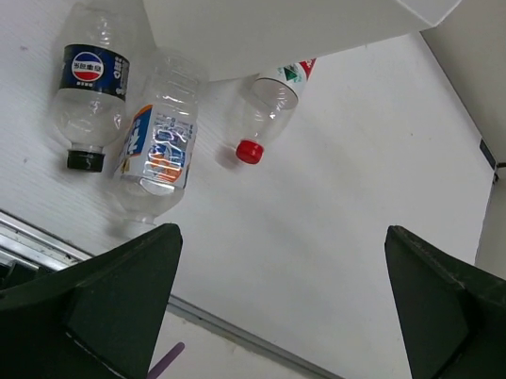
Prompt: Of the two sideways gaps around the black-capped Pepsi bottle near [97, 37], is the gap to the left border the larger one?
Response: No

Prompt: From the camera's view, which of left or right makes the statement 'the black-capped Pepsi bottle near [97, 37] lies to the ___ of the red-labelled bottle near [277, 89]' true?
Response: Left

